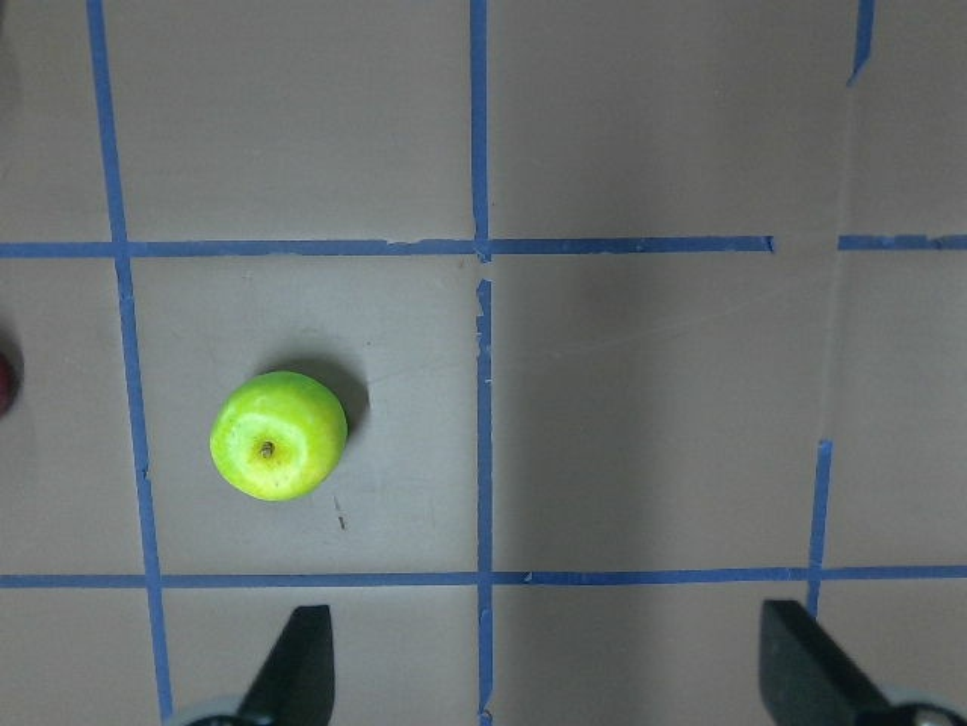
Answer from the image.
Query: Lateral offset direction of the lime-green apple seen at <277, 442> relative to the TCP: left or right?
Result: Left, I think.
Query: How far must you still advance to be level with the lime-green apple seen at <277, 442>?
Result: Estimated 262 millimetres.
